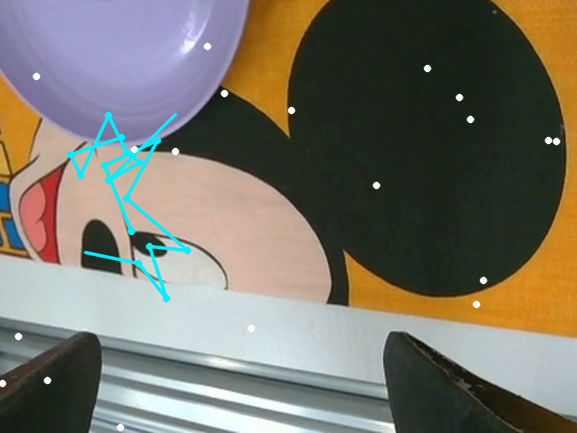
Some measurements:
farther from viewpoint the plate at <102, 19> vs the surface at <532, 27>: The plate at <102, 19>.
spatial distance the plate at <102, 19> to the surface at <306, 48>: 12.6 centimetres.
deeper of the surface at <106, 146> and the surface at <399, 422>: The surface at <106, 146>.
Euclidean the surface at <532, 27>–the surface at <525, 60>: 1.3 centimetres.
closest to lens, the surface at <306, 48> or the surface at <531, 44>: The surface at <531, 44>.
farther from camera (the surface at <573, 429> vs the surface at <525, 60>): The surface at <525, 60>.
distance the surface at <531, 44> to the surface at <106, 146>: 25.2 centimetres.
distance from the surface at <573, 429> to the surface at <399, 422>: 5.5 centimetres.
